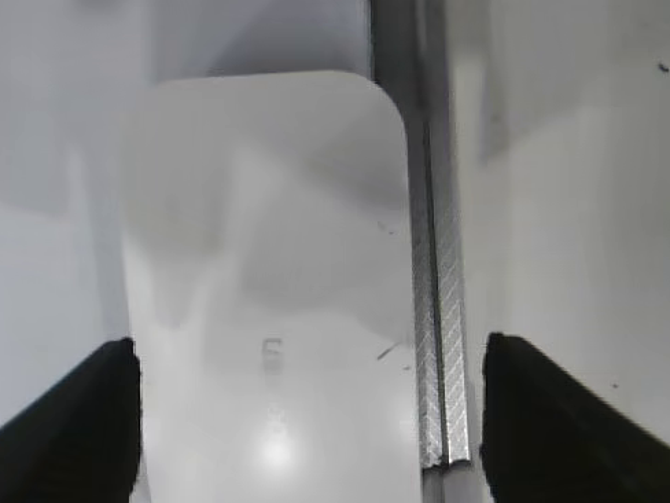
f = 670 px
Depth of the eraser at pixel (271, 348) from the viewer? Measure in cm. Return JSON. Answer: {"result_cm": 14.8}
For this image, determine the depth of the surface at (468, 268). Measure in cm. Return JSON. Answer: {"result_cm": 18.3}
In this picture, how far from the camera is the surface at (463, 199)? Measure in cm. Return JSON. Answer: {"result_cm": 17.9}
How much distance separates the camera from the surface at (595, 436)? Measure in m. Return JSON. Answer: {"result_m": 0.083}
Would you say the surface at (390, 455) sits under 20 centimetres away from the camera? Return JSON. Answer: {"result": true}
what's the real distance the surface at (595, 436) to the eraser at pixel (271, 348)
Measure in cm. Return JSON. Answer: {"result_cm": 7.9}
